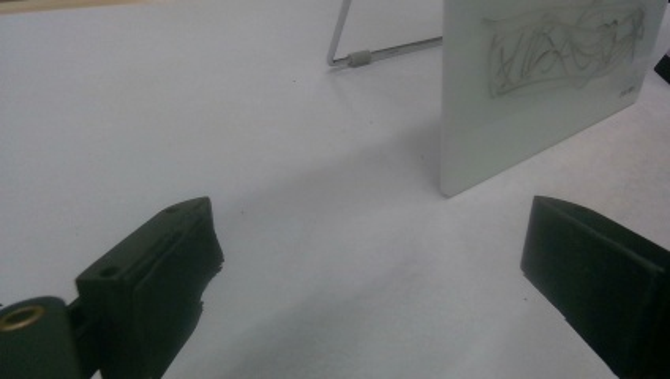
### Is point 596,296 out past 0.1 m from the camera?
no

